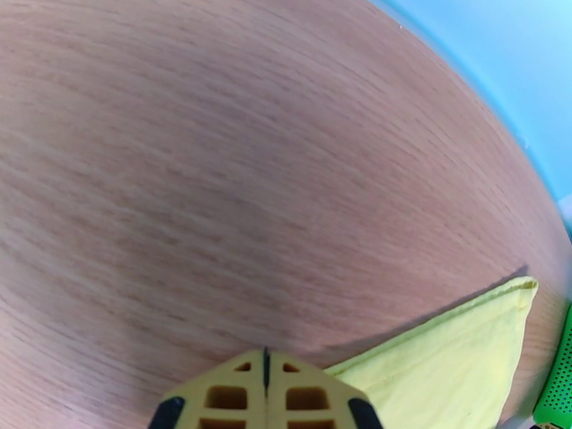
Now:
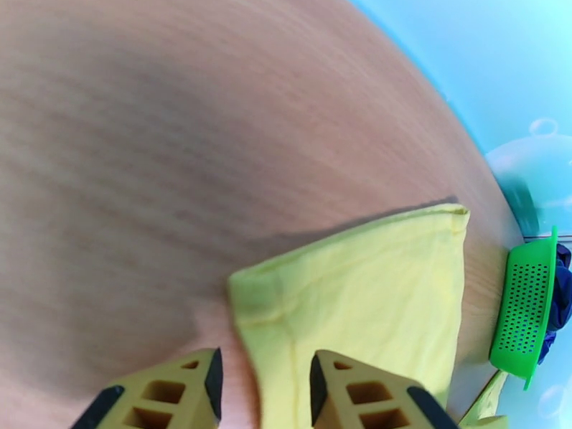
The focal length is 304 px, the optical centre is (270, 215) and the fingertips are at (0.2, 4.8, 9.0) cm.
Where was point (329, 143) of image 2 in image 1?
[396, 237]
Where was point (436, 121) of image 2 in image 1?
[516, 181]
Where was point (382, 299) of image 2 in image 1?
[430, 393]
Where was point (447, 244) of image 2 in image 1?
[510, 324]
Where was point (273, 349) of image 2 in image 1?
out of view
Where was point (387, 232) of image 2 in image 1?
[448, 329]
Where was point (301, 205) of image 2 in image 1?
[357, 313]
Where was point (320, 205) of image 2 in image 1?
[378, 310]
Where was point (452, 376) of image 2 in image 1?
out of view
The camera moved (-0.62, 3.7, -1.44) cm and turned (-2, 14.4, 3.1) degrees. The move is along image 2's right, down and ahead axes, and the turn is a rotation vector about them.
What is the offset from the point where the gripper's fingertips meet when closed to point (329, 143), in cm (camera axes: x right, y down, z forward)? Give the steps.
Same point in image 1: (396, 237)
Lens distortion: small
With the camera's turn undone = (396, 237) rotated by (2, -14.4, -3.1) degrees = (314, 221)
Shift in y = 221 - 143 = 78 px
Pixels from centre = 221 - 215 = 6 px
Depth = (focal length * move down - pixels from centre * move ahead) / shift = (304 * 3.7 - 6 * (-1.44)) / 78 = (1124.8 - (-8.64)) / 78 = 1133.44 / 78 = 14.5 cm
Right of the camera ≈ 2.9 cm
Down from the camera ≈ -3.6 cm
Offset = (right, down, depth) - fingertips = (2.9, -3.6, 14.5) - (0.2, 4.8, 9.0) = (2.7, -8.4, 5.5) cm
Would the fingertips close on that exact spot? no
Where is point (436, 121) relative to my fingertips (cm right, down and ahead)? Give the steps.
Same point in image 1: (516, 181)
Lens distortion: too large to triangulate
Estimated depth ≈ 20.4 cm
Right of the camera ≈ 13.3 cm
Down from the camera ≈ -7.5 cm
Offset = (right, down, depth) - fingertips = (13.3, -7.5, 20.4) - (0.2, 4.8, 9.0) = (13.1, -12.3, 11.4) cm
Would the fingertips close on that exact spot? no
